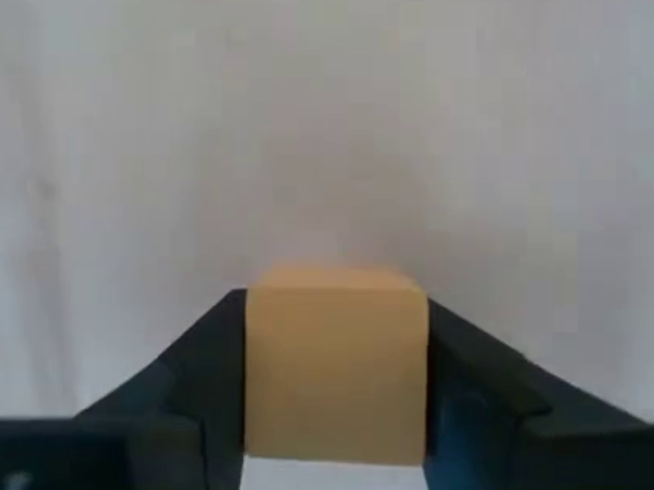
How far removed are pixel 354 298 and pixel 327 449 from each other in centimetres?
2.5

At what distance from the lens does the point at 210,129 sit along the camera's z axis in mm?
126

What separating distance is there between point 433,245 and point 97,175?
0.087 m

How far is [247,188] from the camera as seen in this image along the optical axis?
12.7 centimetres

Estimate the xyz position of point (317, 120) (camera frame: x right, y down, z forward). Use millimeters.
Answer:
(-3, -30, 124)

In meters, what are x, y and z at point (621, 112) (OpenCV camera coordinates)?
(0.064, -0.029, 0.120)

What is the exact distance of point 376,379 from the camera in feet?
0.276

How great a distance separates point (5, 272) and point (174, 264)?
0.050m

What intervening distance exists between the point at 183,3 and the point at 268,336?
87 millimetres

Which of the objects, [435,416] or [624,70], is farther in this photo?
[624,70]

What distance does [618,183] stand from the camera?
0.122m

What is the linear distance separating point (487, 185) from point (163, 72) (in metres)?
0.083

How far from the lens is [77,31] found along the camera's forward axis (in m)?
0.125

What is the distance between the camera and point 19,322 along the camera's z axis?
136 millimetres

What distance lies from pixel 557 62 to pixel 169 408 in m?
0.109

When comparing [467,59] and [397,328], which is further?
[467,59]

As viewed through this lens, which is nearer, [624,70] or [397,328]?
[397,328]

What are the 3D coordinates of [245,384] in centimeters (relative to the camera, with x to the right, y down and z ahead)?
(-1.4, 2.4, 8.9)

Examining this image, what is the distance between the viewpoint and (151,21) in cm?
12.4

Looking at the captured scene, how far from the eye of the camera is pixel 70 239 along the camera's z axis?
0.132 meters

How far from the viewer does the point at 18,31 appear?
0.414 feet
